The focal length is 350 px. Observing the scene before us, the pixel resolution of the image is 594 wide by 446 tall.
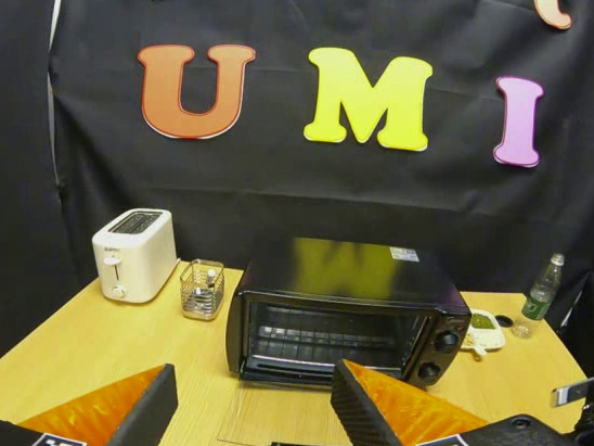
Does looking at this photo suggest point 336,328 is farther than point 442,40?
No

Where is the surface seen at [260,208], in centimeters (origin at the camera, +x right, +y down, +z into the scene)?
(-9.1, -4.0, 87.0)

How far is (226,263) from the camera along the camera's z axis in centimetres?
89.7

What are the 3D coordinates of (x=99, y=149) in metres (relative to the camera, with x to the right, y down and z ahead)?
(-0.502, -0.217, 0.765)

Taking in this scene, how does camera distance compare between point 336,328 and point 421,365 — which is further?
point 336,328

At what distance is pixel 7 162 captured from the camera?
23.09 inches

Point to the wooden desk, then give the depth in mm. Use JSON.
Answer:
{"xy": [63, 355], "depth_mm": 431}

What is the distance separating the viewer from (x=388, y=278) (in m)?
0.470

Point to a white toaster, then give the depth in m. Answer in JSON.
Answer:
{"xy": [133, 254], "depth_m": 0.572}

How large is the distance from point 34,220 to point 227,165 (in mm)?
536

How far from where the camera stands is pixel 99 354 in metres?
0.458

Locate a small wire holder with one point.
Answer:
[201,288]

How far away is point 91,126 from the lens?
742 millimetres

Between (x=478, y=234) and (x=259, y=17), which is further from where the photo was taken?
(x=478, y=234)

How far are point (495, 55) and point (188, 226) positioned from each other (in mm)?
999

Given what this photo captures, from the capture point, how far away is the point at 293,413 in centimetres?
40.8

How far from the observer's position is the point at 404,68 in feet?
2.574

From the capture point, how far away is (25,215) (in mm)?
668

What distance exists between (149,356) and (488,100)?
1021 mm

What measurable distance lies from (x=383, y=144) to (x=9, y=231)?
971 mm
